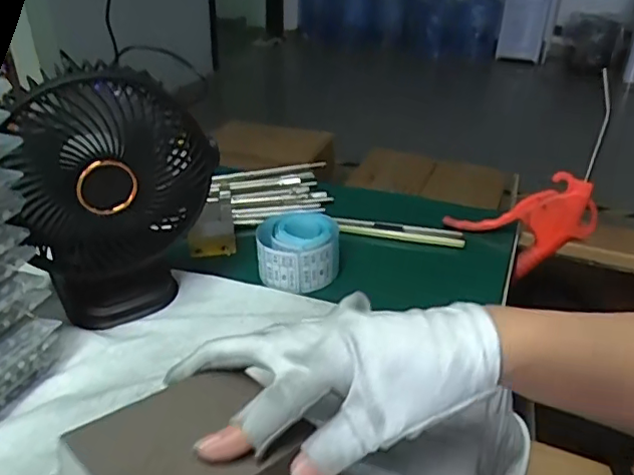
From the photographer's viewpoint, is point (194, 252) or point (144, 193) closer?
point (144, 193)

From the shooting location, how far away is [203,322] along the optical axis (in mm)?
428

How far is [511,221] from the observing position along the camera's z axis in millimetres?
527

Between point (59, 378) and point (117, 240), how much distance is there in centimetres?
10.3

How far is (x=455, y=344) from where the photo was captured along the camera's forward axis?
0.275 meters

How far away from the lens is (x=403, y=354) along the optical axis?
0.270 metres

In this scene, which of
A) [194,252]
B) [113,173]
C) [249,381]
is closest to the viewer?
[249,381]

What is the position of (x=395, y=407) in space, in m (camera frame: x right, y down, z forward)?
(0.036, 0.077, 0.264)

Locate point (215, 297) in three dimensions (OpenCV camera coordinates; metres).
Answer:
(-0.082, 0.048, 0.464)

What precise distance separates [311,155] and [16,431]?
1.048 m

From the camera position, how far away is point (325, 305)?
1.457ft

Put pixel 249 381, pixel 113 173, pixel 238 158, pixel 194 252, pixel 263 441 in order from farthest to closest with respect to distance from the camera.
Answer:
pixel 238 158, pixel 194 252, pixel 113 173, pixel 249 381, pixel 263 441

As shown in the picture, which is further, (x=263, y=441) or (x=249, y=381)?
(x=249, y=381)

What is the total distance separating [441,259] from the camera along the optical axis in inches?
21.11

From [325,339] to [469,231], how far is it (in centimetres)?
30.7

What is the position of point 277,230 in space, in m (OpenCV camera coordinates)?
(-0.033, -0.005, 0.477)

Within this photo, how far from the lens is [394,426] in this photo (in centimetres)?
26.4

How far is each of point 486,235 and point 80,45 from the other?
53.5cm

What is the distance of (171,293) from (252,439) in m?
0.248

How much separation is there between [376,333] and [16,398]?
25.6 cm

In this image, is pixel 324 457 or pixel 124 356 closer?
pixel 324 457

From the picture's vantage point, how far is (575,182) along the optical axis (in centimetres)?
48.8

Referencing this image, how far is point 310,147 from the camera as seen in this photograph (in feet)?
4.368
